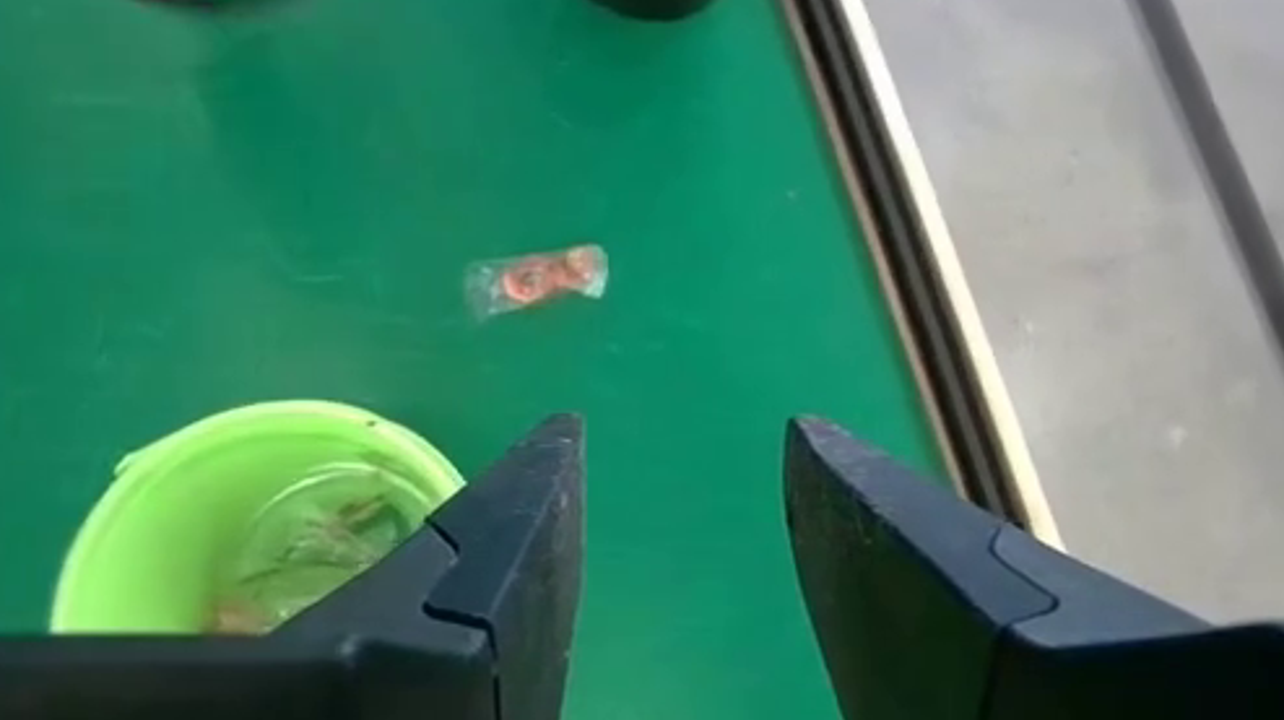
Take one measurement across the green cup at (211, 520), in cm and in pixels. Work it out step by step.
Physical size ≈ 12.9 cm
Edge pixels: (56, 598), (401, 427)
Apparent size = sqrt((401 - 56)^2 + (598 - 427)^2) = 385 px
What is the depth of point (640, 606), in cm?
41.9
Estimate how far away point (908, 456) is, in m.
0.454
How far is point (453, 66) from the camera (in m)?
0.479
